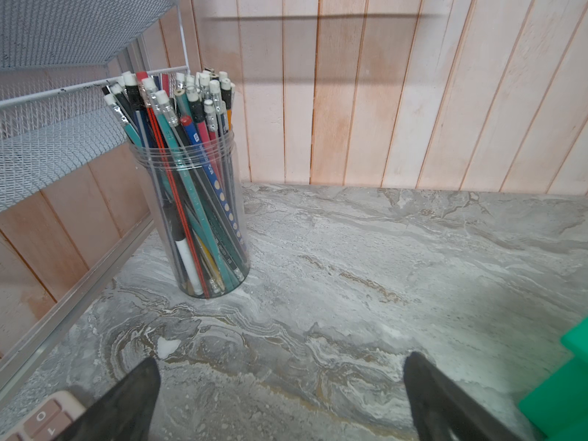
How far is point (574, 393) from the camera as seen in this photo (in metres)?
0.15

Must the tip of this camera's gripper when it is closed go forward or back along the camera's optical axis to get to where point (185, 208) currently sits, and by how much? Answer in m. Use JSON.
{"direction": "forward", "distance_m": 0.102}

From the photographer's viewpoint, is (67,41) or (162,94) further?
(67,41)

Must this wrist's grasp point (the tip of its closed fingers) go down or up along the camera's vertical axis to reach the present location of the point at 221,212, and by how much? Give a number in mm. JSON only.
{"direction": "up", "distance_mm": 58}

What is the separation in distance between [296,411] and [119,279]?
23.2 centimetres

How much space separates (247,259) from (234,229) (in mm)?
51

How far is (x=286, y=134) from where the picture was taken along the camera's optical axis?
43.2cm

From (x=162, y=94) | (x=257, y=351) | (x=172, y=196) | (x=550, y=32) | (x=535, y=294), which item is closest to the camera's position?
(x=162, y=94)

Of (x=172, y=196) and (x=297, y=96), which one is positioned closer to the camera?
(x=172, y=196)

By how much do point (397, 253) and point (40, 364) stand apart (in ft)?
1.21

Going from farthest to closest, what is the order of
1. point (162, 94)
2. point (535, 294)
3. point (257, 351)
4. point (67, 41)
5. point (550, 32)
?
point (550, 32) > point (535, 294) > point (67, 41) > point (257, 351) > point (162, 94)

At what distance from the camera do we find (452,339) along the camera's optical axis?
22.3 centimetres

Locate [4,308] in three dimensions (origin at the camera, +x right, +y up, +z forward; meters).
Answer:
(-0.304, -0.086, 0.243)

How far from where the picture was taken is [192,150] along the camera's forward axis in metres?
0.17

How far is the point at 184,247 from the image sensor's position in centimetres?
21.6

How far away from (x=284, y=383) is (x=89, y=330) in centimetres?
18.9

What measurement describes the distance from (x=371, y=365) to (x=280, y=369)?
74 millimetres

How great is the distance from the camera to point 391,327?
23.1 cm

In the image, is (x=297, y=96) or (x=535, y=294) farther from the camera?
(x=297, y=96)

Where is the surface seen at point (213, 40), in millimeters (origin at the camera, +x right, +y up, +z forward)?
(-122, 254, 369)

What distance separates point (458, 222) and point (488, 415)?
1.141ft

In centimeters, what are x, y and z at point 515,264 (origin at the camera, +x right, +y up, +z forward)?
(25.7, -4.7, 29.8)

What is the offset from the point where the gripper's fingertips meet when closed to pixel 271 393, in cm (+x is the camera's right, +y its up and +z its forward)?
(-1.3, -7.1, 9.1)

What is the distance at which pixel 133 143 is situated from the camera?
176mm

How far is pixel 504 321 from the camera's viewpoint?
0.779ft

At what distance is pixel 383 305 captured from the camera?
25.0 cm

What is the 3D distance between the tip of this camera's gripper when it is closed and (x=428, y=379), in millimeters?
50
